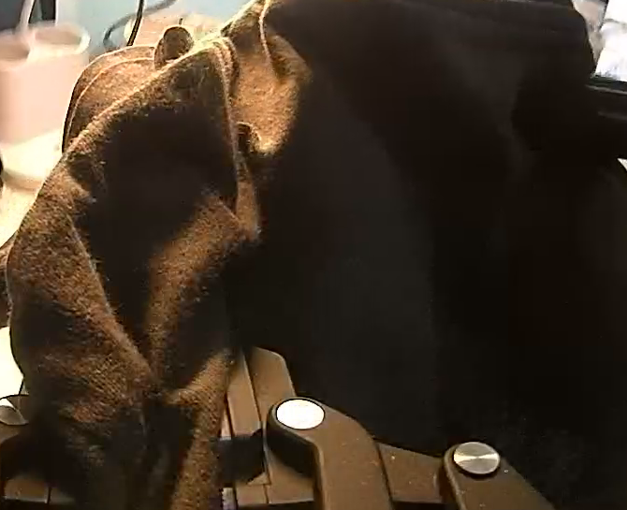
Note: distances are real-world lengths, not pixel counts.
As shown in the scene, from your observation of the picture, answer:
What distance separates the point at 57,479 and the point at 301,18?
0.097m

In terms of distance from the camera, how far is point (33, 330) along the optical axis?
8.0 cm

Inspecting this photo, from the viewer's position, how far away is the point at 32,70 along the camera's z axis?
30.3cm

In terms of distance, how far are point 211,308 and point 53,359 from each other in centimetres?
2.9

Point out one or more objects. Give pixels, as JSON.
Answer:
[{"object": "dark garment", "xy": [352, 212]}]

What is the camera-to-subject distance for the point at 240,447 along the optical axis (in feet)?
0.274

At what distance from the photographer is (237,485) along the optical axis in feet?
0.255

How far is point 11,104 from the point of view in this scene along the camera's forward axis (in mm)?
306

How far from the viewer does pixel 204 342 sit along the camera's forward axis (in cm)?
9.5

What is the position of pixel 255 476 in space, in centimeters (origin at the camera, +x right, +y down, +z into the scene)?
(-0.7, 3.3, 8.1)

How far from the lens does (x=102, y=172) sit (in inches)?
3.51

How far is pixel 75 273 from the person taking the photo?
8.3 centimetres

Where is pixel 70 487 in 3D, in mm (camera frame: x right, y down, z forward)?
(-33, 35, 74)

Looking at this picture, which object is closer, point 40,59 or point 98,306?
point 98,306

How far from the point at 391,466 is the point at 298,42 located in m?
0.083

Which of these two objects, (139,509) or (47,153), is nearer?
(139,509)
